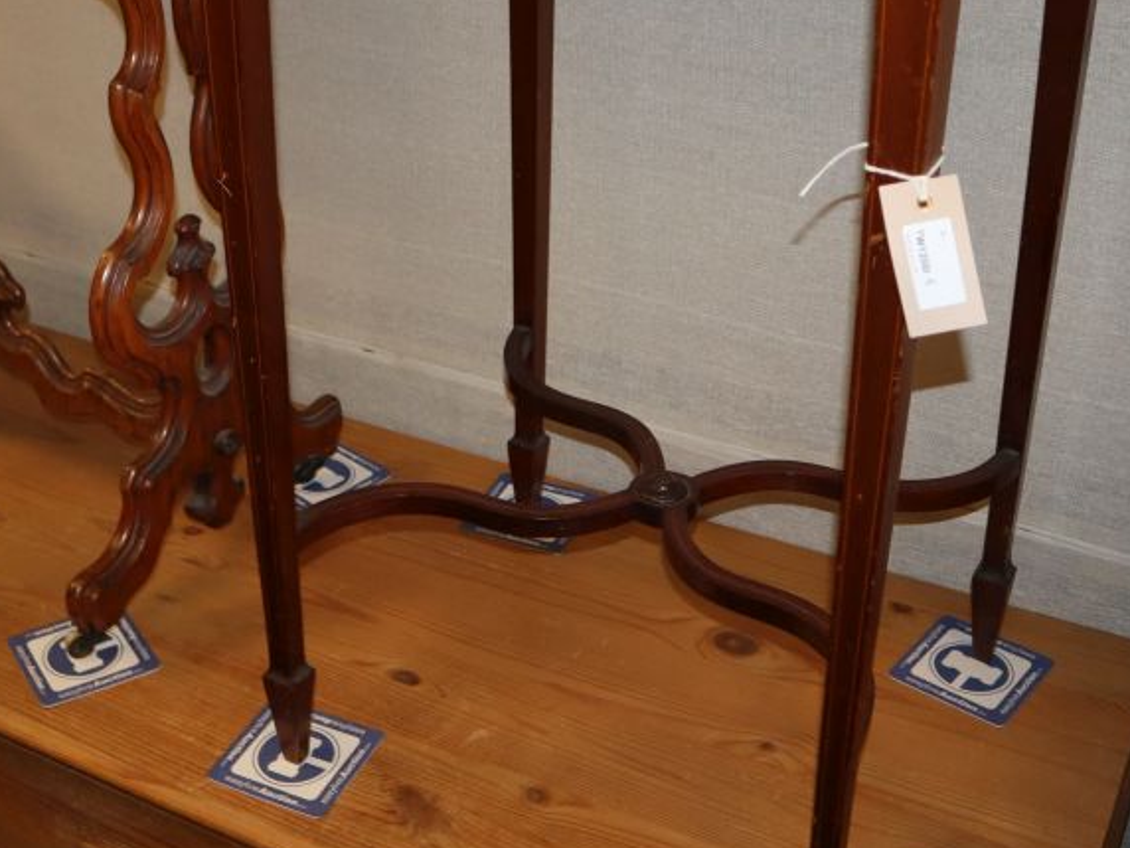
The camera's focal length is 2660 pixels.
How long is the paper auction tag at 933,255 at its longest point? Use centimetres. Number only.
8.8
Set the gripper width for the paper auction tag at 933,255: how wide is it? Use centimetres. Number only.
4.7
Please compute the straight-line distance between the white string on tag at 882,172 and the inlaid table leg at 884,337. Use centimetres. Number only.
11.0
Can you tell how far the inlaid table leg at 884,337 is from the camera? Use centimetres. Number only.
157.7
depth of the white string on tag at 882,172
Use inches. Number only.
59.9
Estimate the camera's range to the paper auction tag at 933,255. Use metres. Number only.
1.537
